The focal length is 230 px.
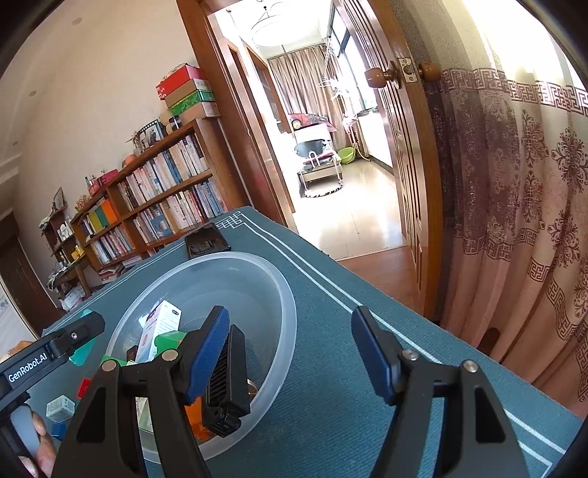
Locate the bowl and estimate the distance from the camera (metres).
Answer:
(283,294), 0.172 metres

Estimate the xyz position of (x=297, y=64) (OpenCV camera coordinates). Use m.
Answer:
(0.162, -3.860, 3.477)

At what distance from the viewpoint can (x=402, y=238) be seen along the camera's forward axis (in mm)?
1513

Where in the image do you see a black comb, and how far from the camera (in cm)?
(224, 382), 11.5 cm

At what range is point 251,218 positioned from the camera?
0.453 metres

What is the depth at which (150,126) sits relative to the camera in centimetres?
96.4

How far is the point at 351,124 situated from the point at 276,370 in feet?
14.924

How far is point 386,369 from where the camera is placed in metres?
0.068

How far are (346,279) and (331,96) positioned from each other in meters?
4.730

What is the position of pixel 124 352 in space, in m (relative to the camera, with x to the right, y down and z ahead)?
(-0.188, 0.115, 0.188)

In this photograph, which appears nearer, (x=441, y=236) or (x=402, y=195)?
(x=441, y=236)

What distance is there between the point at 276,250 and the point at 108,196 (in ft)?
5.236

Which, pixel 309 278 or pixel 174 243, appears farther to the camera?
pixel 174 243

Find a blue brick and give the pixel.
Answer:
(58, 430)

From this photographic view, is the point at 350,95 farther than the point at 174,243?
Yes

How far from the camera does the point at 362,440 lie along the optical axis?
3.77 inches

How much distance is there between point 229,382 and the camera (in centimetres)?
11.0

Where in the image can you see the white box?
(60, 406)

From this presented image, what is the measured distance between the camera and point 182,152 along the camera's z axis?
995mm

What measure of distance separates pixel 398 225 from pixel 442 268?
1223mm

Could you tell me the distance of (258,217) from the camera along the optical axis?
44.5 cm
